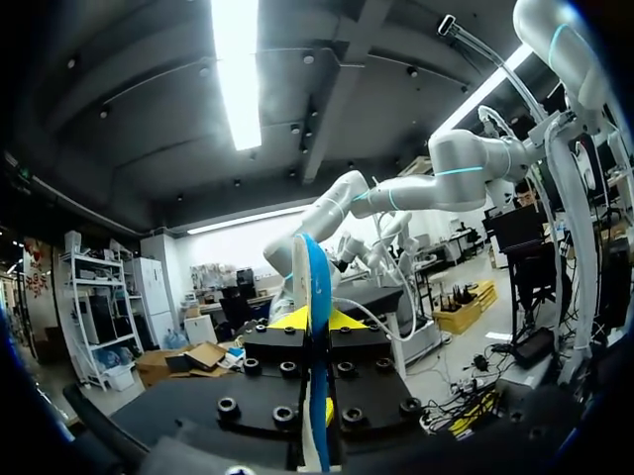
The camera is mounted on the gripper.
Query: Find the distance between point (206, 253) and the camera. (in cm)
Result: 449.3 cm.
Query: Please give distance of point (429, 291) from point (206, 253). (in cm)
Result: 463.1 cm.
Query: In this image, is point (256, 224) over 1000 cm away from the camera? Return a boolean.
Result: False
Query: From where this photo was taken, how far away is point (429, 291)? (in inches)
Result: 81.7 in.
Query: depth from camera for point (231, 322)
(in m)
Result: 3.019 m.
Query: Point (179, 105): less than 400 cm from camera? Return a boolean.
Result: True
